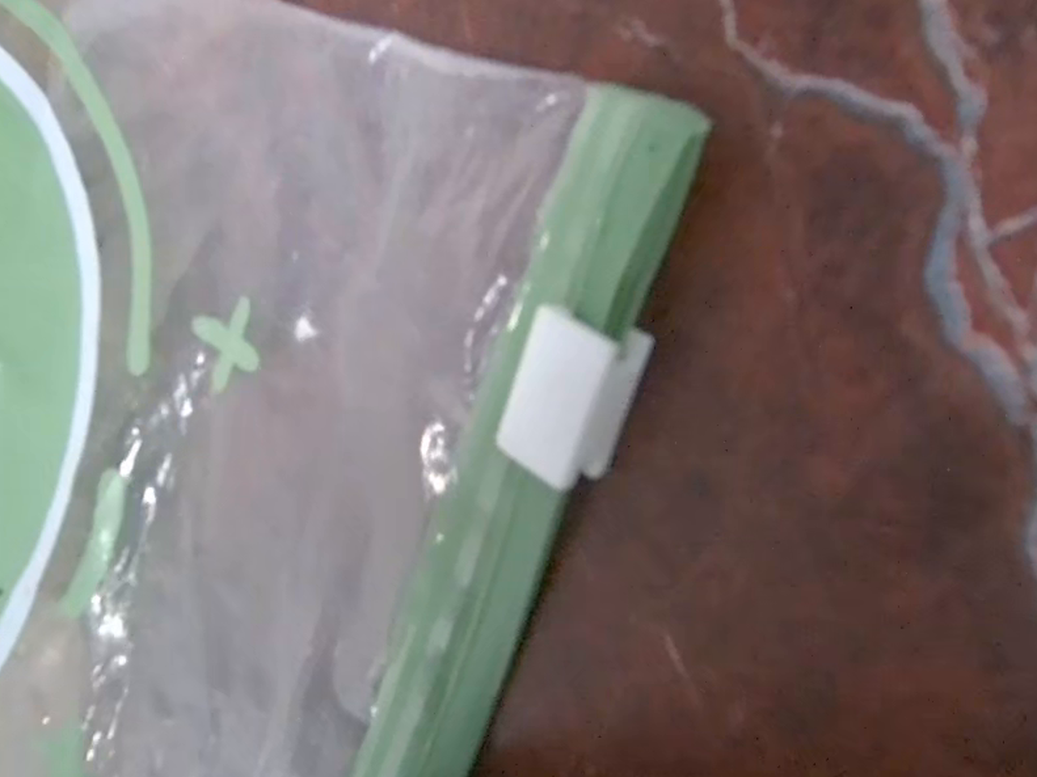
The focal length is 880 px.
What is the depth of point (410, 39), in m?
0.099
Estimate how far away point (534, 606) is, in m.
0.091
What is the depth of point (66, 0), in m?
0.129
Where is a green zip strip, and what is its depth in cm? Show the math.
Pixel: (606, 216)
Endpoints: (402, 608), (516, 651)
Span in pixels = sqrt((516 - 402)^2 + (651 - 608)^2) = 122 px
Actual span: about 1.2 cm
Distance = focal length * actual span / span in pixels = 880 * 1.2 / 122 = 8.7 cm
